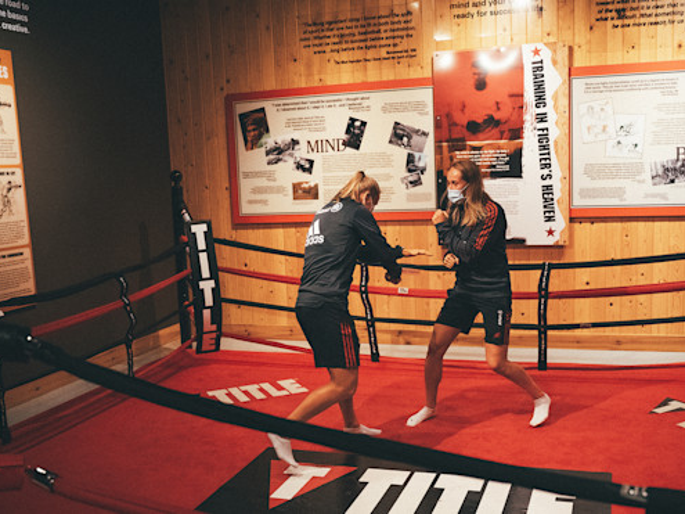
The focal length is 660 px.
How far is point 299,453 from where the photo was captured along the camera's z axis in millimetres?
3449

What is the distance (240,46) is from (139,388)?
551 cm

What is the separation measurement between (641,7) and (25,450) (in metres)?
5.15

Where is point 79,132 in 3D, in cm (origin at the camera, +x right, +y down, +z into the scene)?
(-202, -96, 516)

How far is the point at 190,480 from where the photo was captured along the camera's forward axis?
3.24m

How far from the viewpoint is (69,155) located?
5061 mm

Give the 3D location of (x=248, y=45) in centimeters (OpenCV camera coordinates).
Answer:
(-85, -193, 601)

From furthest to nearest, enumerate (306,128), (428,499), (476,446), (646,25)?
(306,128) > (646,25) > (476,446) > (428,499)

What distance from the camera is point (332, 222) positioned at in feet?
10.6

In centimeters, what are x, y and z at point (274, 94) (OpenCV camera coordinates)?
(-61, -146, 594)

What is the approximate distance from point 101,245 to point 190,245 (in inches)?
34.5

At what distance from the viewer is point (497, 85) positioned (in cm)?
531

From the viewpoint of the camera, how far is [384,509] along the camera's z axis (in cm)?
283

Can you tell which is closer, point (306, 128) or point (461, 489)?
point (461, 489)

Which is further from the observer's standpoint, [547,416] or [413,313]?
[413,313]

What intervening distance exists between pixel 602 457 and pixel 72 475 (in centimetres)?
265

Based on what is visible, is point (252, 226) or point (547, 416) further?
point (252, 226)

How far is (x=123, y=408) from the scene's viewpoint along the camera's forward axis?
4.30m

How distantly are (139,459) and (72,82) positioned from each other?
3.03m

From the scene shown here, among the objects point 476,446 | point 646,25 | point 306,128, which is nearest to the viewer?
point 476,446

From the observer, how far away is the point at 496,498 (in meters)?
2.87

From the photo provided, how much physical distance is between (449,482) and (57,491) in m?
2.05

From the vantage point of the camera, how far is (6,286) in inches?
175
